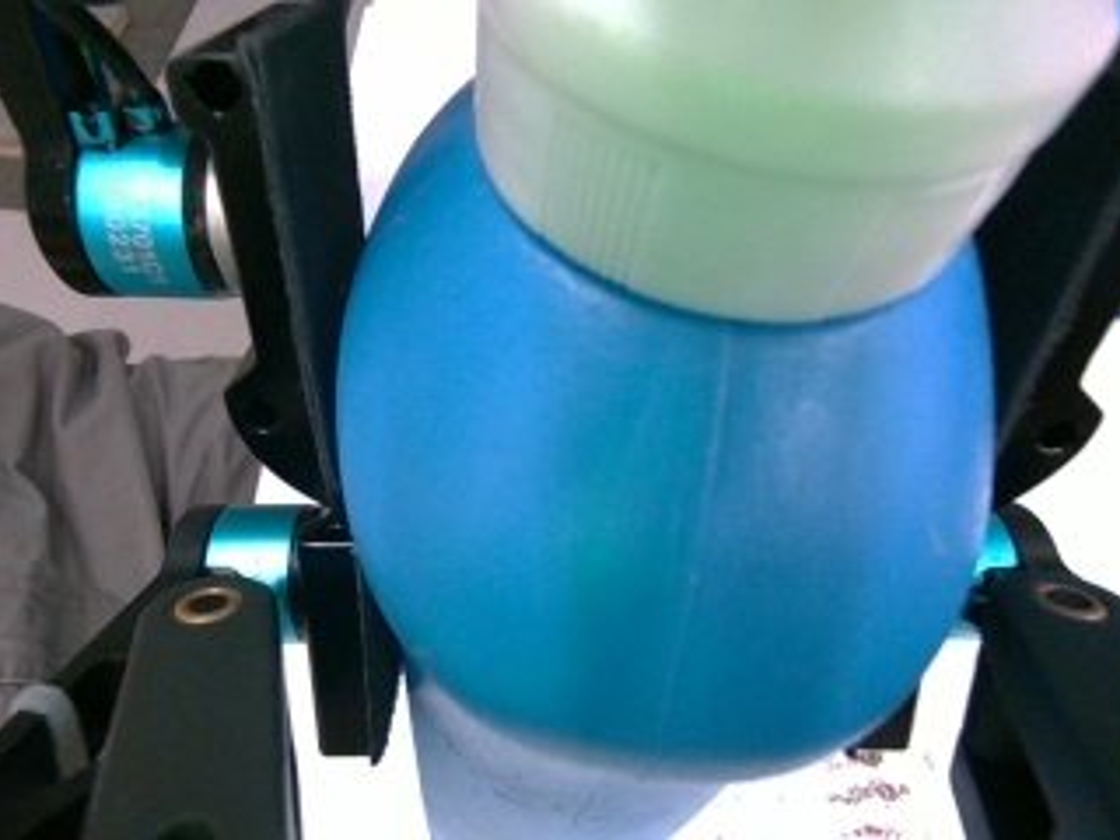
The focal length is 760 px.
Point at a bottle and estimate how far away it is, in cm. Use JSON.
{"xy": [663, 369], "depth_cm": 4.5}
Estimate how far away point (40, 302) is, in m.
1.17
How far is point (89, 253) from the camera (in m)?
0.07
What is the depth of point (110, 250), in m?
0.07
